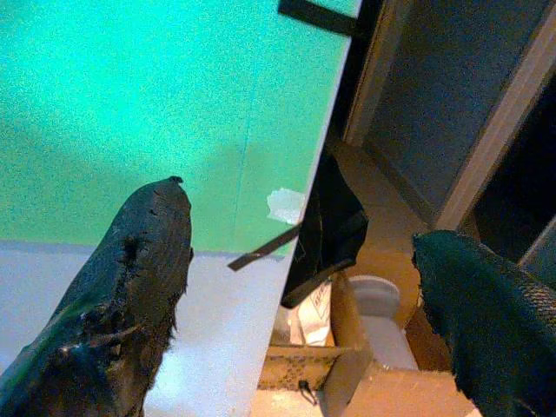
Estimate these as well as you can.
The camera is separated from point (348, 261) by 55.3cm.
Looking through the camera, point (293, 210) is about 40.5cm away.
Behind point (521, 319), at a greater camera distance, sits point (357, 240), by 52.0cm.
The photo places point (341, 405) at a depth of 77.3cm.
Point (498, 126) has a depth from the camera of 119.3cm.
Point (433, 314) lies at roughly 9.0cm from the camera.
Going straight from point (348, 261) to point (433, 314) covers 47.2cm.
